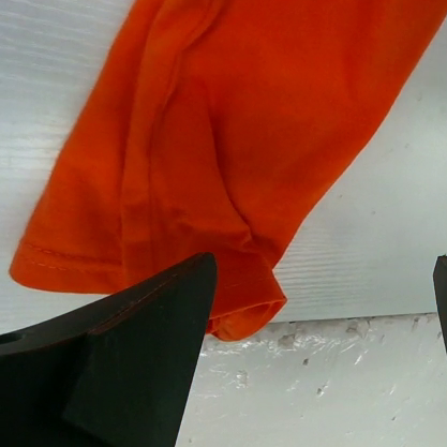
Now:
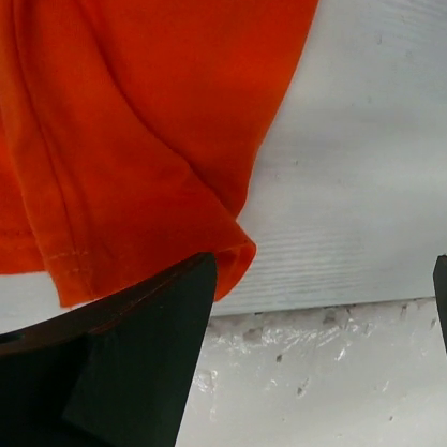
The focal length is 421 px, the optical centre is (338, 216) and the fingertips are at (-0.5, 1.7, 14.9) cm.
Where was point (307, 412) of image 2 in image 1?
[323, 410]
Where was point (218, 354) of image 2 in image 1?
[254, 356]
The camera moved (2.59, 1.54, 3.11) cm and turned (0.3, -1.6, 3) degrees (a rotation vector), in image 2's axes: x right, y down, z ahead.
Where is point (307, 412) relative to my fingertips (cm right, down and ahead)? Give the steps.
In image 1: (323, 410)
Lens distortion: small
Corrected for the turn = (323, 410) rotated by (-0.3, 1.6, -3) degrees = (345, 413)
Shift in x = 345 − 307 = 38 px
Pixels from centre = 345 − 338 = 7 px
Depth = (focal length × move right − pixels from centre × move ahead) ÷ shift = (421 × 2.59 − 7 × 3.11) ÷ 38 = (1090.39 − 21.77) ÷ 38 = 1068.62 ÷ 38 = 28.1 cm
Right of the camera ≈ -2.1 cm
Down from the camera ≈ 13.3 cm
From the fingertips = (right, down, depth) − fingertips = (-2.1, 13.3, 28.1) − (-0.5, 1.7, 14.9) = (-1.6, 11.6, 13.2) cm
If I closed now, would that point be between the fingertips? no
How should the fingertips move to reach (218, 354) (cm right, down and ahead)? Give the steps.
In image 1: (254, 356)
Lens distortion: small
Corrected for the turn = (254, 356) rotated by (-0.3, 1.6, -3) degrees = (273, 362)
Shift in x = 273 − 218 = 55 px
Pixels from centre = 273 − 338 = -65 px
Depth = (focal length × move right − pixels from centre × move ahead) ÷ shift = (421 × 2.59 − (-65) × 3.11) ÷ 55 = (1090.39 − (-202.15)) ÷ 55 = 1292.54 ÷ 55 = 23.5 cm
Right of the camera = (x − centre x) × depth ÷ focal length = (218 − 338) × 23.5 ÷ 421 = -6.7 cm
Down from the camera = (y − centre y) × depth ÷ focal length = (354 − 216) × 23.5 ÷ 421 = 7.7 cm
From the fingertips = (right, down, depth) − fingertips = (-6.7, 7.7, 23.5) − (-0.5, 1.7, 14.9) = (-6.2, 6.0, 8.6) cm
If I closed now, would that point be between the fingertips? no
